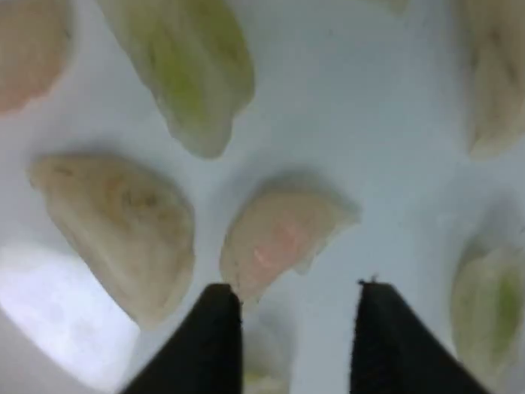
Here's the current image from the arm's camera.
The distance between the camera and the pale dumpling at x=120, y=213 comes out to 187 mm.
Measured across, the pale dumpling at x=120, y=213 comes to 31 mm.
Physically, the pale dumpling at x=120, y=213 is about 50 mm in length.
